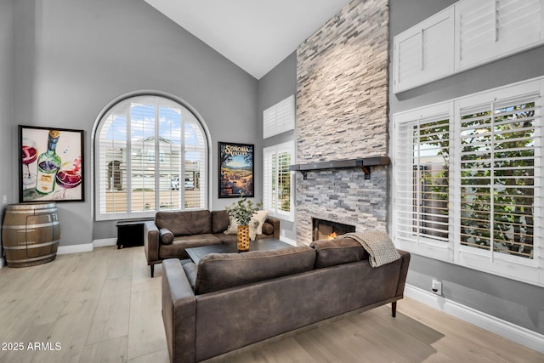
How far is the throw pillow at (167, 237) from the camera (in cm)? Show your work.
Edge pixels: (164, 227), (164, 244)
Physical size ≈ 24.5 cm
Size in pixels = 244 - 227 = 17 px
Focal length ≈ 250 px
Depth = focal length · physical size / size in pixels = 250 · 24.5 / 17 = 360.3 cm
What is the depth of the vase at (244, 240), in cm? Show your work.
Edge pixels: (244, 225), (243, 251)
Physical size ≈ 33.7 cm
Size in pixels = √((244 - 243)² + (251 - 225)²) = 26 px
Depth = focal length · physical size / size in pixels = 250 · 33.7 / 26 = 324.0 cm
